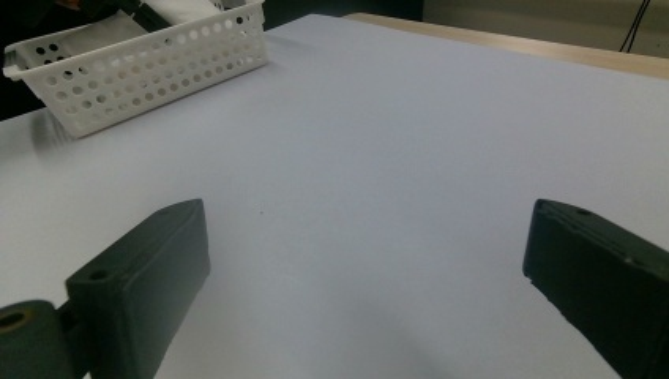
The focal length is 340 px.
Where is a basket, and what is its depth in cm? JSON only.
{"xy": [101, 86], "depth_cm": 33.6}
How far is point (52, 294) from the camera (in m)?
0.20
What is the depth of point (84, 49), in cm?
44.0
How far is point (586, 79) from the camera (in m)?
0.30
